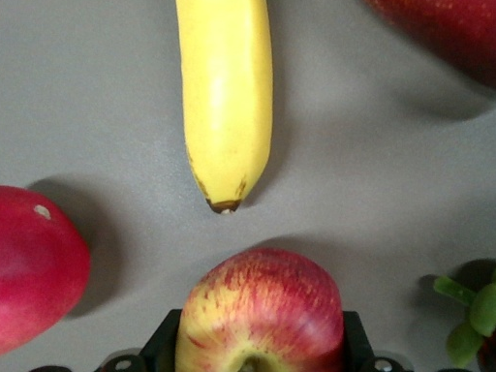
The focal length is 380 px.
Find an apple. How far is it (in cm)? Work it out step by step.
Pixel: (261, 340)
Edge pixels: (177, 337), (343, 337)
Size in the image = 343 - 177 = 166 px
Real size: about 6.0 cm
Depth = focal length * real size / size in the image = 380 * 6.0 / 166 = 13.7 cm
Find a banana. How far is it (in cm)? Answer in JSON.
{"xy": [224, 35], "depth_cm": 14.0}
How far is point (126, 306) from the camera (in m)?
0.203
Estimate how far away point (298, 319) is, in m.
0.129
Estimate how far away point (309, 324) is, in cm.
12.9
